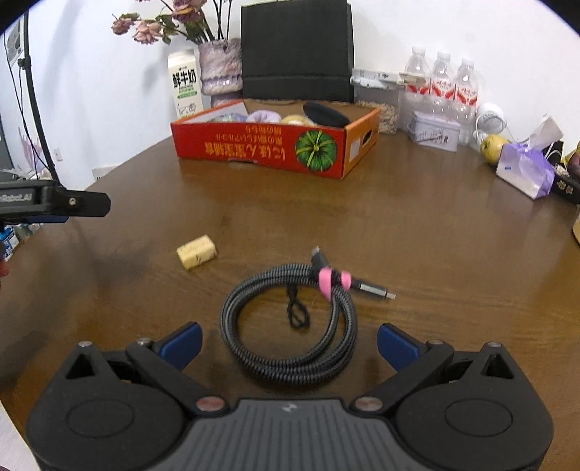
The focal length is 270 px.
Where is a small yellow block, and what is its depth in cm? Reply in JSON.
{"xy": [200, 250], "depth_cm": 22.2}
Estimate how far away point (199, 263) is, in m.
0.23
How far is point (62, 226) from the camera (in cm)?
30.9
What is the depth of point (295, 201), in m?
0.30
